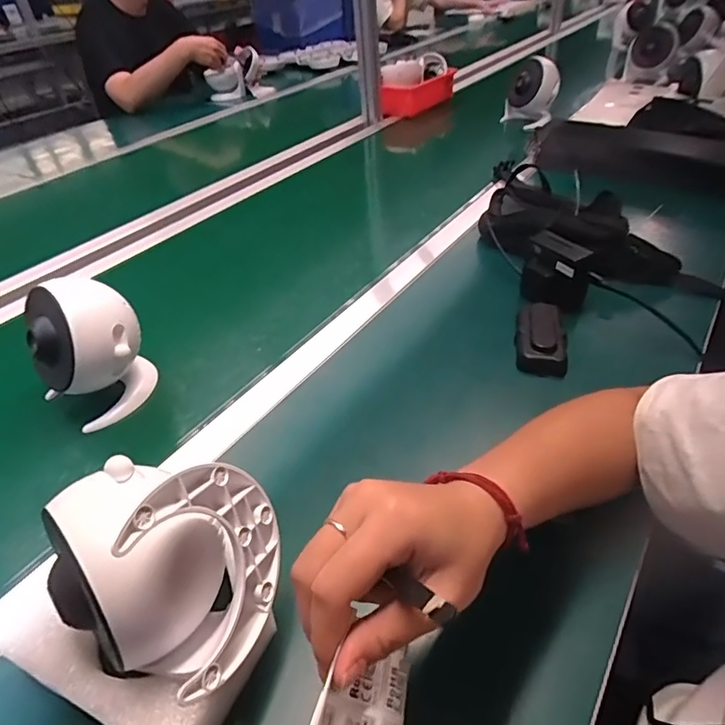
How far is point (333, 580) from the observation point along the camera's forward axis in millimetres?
213

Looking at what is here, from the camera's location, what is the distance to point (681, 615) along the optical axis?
926 millimetres

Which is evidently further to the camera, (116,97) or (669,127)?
(116,97)

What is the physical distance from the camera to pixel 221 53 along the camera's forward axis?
1521 millimetres

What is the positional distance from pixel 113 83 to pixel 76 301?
1.425 meters

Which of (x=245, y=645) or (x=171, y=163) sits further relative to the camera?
(x=171, y=163)

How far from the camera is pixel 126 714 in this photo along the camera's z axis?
28.7 centimetres

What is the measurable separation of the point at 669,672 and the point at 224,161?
1.806 metres

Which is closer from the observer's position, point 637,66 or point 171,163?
point 637,66

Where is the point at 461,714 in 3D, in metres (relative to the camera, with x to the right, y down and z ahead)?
(0.065, 0.232, 0.333)

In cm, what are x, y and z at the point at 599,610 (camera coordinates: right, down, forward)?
(17.1, 17.9, 36.5)

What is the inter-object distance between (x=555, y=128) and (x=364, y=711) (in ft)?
3.298

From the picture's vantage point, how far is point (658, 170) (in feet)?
2.710

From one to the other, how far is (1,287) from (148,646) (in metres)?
0.663

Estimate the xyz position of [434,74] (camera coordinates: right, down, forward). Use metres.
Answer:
(0.201, -0.804, 1.409)

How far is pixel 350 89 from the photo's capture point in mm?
1873

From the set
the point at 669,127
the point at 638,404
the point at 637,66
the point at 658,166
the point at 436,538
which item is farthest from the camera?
the point at 637,66

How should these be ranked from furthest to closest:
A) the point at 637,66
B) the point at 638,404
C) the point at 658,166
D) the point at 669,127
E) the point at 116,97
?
the point at 116,97 > the point at 637,66 > the point at 669,127 > the point at 658,166 > the point at 638,404

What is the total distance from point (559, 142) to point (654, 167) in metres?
0.181

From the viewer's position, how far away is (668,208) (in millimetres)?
784

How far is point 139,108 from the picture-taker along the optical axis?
5.331 feet

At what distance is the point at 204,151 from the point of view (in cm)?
169.8

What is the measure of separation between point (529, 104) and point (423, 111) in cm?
32.1
